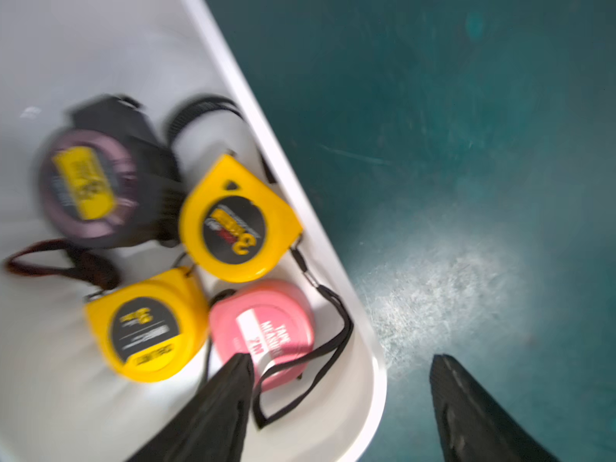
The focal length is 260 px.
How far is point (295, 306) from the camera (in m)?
0.153
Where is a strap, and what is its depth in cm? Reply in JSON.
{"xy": [94, 270], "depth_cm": 15.1}
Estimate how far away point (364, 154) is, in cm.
16.4
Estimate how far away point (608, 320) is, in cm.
18.1
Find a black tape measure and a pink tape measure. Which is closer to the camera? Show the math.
Black tape measure: at (112, 193), depth ≈ 12.6 cm
Pink tape measure: at (263, 320), depth ≈ 15.2 cm
Compare the depths: 12.6 < 15.2
Closer: black tape measure
